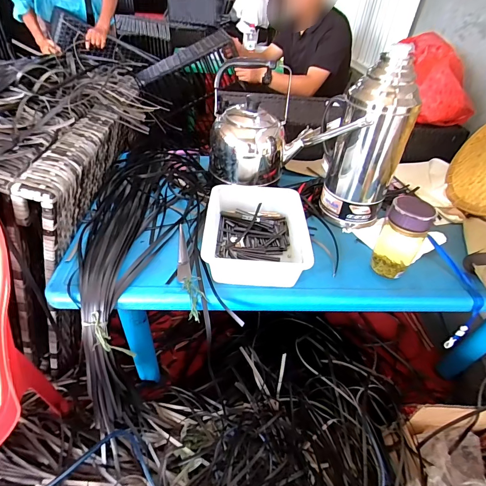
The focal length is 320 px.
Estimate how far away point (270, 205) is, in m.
0.658
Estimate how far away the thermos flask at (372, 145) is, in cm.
71.7
